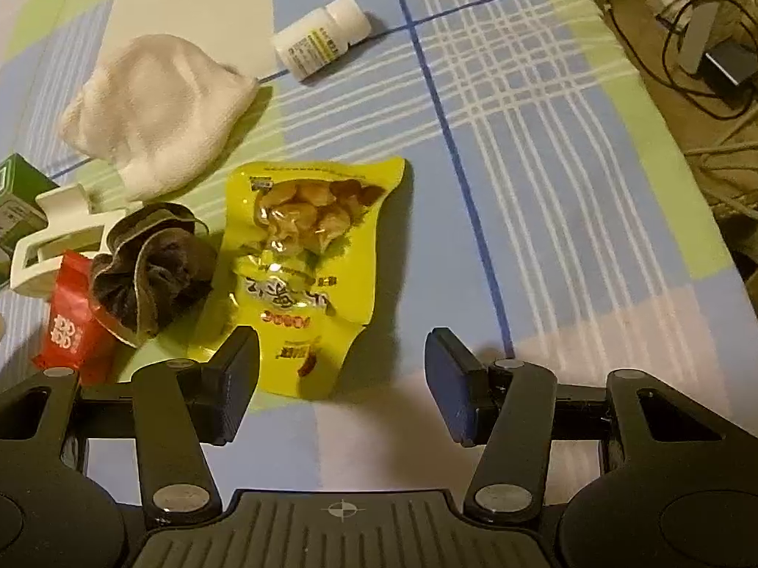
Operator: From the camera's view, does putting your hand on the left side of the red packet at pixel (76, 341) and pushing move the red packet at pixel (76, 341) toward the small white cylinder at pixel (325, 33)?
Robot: yes
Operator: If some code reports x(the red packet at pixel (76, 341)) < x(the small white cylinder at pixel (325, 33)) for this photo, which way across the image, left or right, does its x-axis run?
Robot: right
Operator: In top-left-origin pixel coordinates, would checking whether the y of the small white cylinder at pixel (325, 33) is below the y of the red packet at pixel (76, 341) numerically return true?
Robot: yes
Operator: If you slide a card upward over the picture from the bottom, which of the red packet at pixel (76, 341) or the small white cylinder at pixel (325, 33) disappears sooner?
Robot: the red packet
